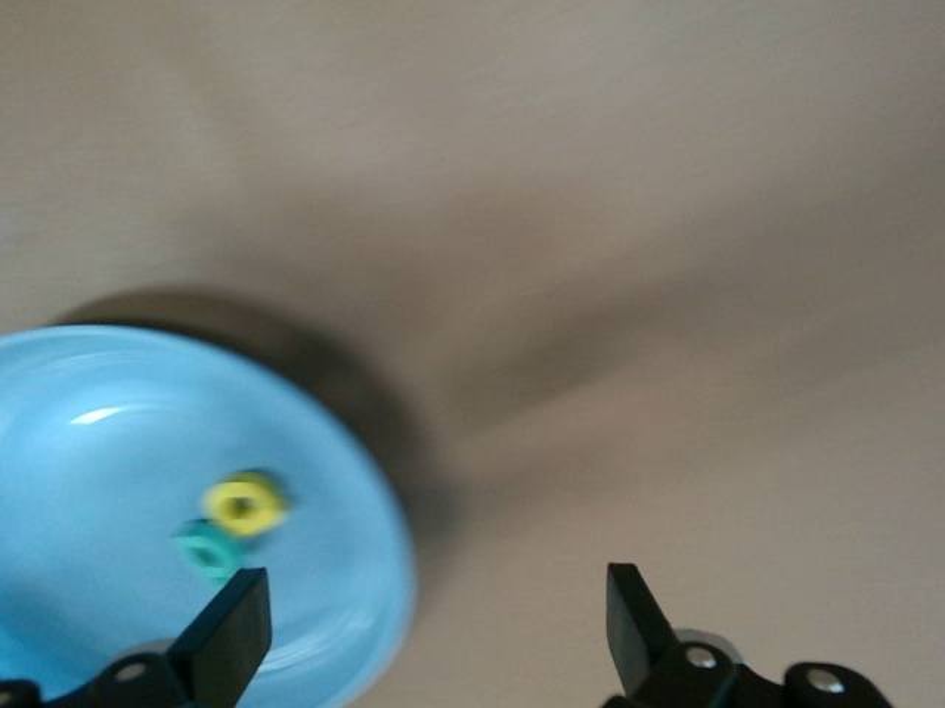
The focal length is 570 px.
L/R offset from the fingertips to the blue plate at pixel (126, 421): Left: 5 inches.
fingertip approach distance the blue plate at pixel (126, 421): 2 inches.
